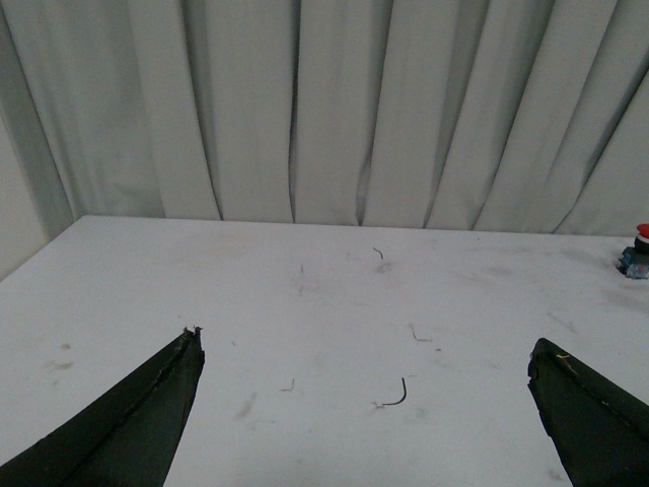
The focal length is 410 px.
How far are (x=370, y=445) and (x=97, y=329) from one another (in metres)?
0.336

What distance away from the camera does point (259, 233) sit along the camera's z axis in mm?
671

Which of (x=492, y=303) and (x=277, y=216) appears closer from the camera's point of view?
(x=492, y=303)

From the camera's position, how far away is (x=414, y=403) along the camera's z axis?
1.297 ft

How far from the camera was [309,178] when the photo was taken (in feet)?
2.111

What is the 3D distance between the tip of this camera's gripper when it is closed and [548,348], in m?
0.044

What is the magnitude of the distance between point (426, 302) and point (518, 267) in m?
0.188

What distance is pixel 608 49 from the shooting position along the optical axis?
517mm

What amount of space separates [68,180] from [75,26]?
0.239 metres

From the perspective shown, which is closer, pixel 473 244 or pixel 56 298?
pixel 56 298

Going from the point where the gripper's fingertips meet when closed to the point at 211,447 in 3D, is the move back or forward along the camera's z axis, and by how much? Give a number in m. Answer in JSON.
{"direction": "forward", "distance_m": 0.244}

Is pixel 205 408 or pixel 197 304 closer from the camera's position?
pixel 205 408

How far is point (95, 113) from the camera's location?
593 mm

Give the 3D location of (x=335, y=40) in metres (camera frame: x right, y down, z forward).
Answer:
(0.013, -0.270, 0.519)

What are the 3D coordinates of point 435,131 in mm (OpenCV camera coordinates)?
(161, -172, 590)

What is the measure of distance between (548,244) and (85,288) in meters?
0.716

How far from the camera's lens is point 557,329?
500 millimetres

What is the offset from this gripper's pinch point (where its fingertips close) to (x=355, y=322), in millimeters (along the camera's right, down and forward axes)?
(28, 68, 395)

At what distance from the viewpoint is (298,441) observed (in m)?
0.355

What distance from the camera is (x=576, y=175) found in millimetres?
628

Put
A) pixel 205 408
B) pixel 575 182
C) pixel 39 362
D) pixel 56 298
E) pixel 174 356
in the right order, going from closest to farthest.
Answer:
pixel 174 356 < pixel 205 408 < pixel 39 362 < pixel 56 298 < pixel 575 182

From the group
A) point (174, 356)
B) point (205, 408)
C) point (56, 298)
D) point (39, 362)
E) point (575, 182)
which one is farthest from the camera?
point (575, 182)

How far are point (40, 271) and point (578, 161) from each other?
2.649ft

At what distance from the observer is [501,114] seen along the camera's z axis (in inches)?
23.00

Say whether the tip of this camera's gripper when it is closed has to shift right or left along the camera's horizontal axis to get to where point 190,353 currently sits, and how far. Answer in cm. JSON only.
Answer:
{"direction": "left", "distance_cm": 4.0}

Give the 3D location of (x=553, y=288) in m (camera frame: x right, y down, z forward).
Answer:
(0.325, 0.057, 0.572)

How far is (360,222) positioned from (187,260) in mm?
294
